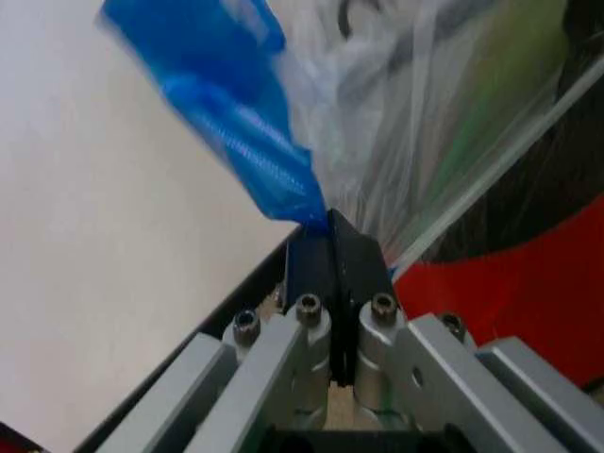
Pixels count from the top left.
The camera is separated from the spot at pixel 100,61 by 0.411 metres.
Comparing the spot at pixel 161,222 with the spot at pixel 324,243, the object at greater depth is the spot at pixel 161,222.
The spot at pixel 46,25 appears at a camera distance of 0.385 metres.
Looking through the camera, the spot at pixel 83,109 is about 0.422 metres away.
